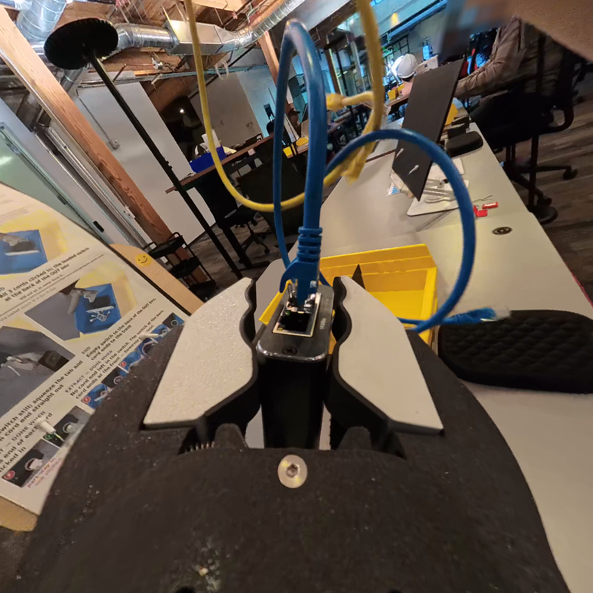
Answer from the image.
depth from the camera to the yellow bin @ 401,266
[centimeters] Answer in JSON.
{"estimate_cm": 50.8}
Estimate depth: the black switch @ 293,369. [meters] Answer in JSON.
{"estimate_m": 0.077}
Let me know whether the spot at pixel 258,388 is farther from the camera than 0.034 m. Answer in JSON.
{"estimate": true}
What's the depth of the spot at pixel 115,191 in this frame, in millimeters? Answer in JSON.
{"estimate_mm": 2565}
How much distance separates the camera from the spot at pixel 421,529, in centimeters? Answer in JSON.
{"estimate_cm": 4.2}
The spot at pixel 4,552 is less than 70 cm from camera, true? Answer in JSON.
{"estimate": false}
